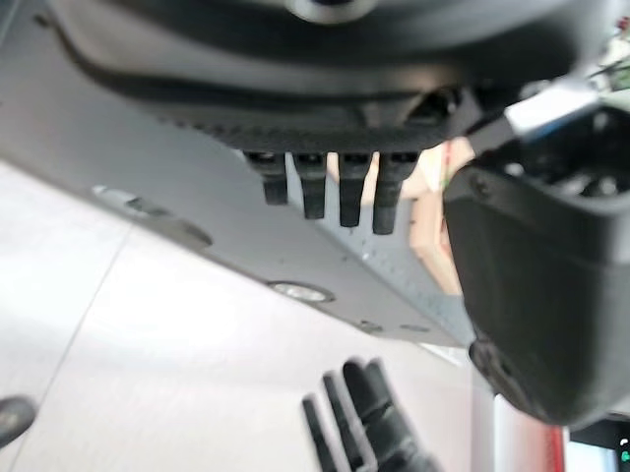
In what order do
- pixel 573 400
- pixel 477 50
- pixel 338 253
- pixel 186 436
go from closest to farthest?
pixel 477 50, pixel 573 400, pixel 338 253, pixel 186 436

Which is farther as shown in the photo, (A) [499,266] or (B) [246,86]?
(A) [499,266]

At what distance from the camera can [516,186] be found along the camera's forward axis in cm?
6.2

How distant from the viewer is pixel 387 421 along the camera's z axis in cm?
16.5

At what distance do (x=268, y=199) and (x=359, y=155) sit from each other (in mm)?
58

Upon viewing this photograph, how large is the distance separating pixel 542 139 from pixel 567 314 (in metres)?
0.04

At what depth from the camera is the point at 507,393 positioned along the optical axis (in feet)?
0.32

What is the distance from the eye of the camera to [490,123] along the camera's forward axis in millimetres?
62

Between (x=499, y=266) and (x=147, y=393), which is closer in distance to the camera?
(x=499, y=266)

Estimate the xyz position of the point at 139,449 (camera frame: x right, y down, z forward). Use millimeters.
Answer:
(-380, 414, 598)

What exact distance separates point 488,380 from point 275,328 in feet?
2.88

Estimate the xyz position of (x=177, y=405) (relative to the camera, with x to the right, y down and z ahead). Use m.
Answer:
(-0.337, 0.360, 0.668)

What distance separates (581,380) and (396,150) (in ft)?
0.24

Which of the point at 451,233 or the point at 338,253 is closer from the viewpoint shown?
the point at 451,233

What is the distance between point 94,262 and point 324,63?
26.45 inches

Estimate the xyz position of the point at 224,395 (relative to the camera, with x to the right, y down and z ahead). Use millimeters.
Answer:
(-267, 389, 768)

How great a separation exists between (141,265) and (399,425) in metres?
0.63

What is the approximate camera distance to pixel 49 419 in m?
0.49

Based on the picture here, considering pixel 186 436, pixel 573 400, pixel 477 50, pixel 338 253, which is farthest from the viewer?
pixel 186 436

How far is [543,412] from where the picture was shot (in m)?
0.09

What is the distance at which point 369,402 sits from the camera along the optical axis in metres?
0.17

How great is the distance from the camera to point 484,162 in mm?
67

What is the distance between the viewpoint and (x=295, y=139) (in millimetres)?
71
